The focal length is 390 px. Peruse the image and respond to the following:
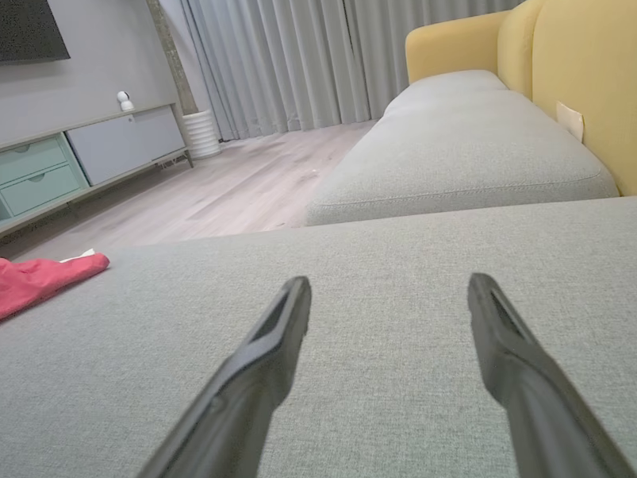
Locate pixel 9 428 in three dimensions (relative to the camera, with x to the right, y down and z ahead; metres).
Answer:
(-0.217, 0.134, 0.298)

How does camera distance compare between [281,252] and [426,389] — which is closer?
[426,389]

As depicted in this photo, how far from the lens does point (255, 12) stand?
380.5cm

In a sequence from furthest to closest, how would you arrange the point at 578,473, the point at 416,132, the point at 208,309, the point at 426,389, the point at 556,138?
the point at 416,132, the point at 556,138, the point at 208,309, the point at 426,389, the point at 578,473

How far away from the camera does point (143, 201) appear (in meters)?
2.635

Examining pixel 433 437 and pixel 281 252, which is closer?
pixel 433 437

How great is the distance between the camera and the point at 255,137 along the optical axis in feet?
14.069

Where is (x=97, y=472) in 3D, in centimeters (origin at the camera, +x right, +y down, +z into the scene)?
(-12.9, 13.7, 24.1)

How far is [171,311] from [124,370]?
71 mm

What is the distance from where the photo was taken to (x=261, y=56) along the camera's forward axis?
3.972 metres

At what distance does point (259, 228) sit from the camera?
1700 millimetres

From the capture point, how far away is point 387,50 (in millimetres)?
3587

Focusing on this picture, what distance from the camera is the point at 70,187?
2.393 metres

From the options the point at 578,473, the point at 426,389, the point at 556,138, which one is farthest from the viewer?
the point at 556,138

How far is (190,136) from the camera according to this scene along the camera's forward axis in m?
3.508

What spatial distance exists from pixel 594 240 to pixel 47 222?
117.33 inches

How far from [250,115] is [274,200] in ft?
8.286

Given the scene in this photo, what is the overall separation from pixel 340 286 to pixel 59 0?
3.423 metres

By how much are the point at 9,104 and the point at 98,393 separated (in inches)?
113.39

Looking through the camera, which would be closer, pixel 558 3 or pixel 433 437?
pixel 433 437

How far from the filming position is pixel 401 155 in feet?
2.590

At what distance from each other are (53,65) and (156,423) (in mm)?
3230

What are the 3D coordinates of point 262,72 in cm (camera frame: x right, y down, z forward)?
(-53.4, -162.6, 402.8)
